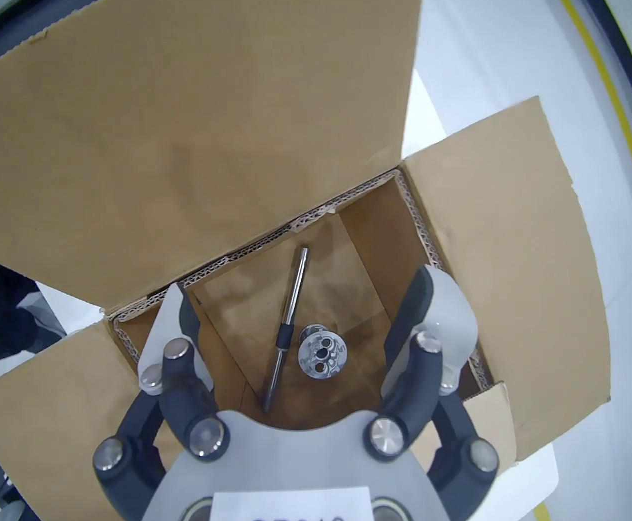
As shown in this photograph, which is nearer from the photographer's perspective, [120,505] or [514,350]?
[120,505]

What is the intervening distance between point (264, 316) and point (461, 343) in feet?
0.861

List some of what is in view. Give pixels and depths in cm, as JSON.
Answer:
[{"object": "box", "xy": [365, 238], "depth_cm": 28.4}]

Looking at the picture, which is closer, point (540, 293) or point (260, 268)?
point (540, 293)

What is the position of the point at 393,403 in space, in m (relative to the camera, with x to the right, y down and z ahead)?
(0.021, 0.040, 0.067)

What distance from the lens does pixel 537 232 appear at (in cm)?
19.5

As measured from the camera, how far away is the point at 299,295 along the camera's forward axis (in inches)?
12.19

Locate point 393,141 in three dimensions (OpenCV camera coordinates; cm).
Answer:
(5.0, -7.7, 15.8)

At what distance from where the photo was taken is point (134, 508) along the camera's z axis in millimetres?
53

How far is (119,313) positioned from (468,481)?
0.670ft

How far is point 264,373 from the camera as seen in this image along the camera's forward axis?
1.033ft

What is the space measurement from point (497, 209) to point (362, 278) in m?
0.178

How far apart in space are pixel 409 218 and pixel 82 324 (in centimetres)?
39.2

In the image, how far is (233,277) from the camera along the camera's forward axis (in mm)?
300

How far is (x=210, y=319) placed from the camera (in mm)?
297

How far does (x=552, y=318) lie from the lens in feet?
0.682

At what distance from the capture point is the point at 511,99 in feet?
3.694

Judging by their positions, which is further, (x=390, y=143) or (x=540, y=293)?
(x=540, y=293)
